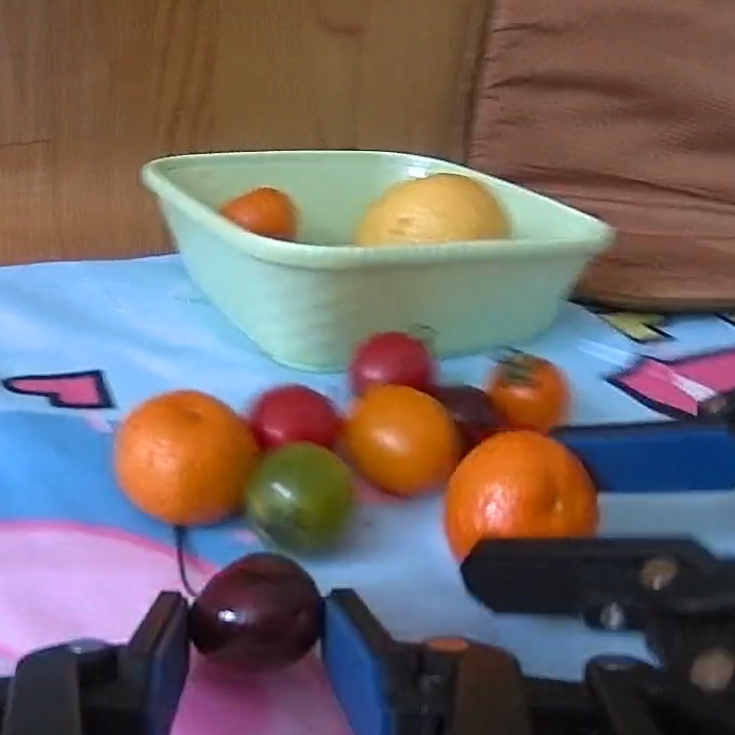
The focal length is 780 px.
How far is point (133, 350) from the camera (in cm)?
29.9
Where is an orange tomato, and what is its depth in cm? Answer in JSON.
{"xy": [401, 439], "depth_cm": 21.9}
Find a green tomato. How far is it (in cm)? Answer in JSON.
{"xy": [302, 486], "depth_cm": 19.4}
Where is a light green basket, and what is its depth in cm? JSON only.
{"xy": [308, 298], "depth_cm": 26.5}
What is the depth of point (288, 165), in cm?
40.1
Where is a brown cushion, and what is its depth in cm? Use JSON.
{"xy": [643, 86], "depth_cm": 45.6}
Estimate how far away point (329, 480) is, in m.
0.197
